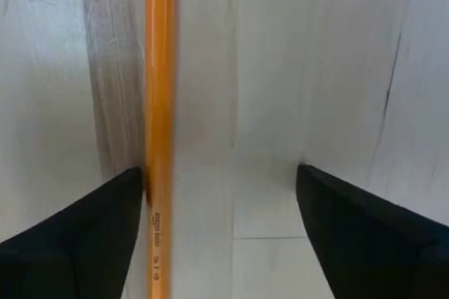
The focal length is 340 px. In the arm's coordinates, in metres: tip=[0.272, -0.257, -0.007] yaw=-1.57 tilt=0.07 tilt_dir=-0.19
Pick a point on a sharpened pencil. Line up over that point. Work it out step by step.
Sharpened pencil: at (159, 120)
Spot straight below the gripper: (217, 181)
Offset right in the image: about -0.018 m
Offset up in the image: about 0.022 m
Image right, in the arm's axes = (cos(yaw), sin(yaw)) = (cos(-1.57), sin(-1.57)) = (0.001, -1.000)
Image up, in the arm's axes = (-sin(yaw), cos(yaw)) = (1.000, 0.001)
Move = offset right * image right + offset up * image up = -0.018 * (0.001, -1.000) + 0.022 * (1.000, 0.001) = (0.022, 0.018) m
Target = tip + move = (0.272, -0.257) + (0.022, 0.018) = (0.294, -0.239) m
Distance to move = sqrt(0.022^2 + 0.018^2) = 0.028 m
Lined up already (within 0.02 m)? 0.028 >= 0.02, so no
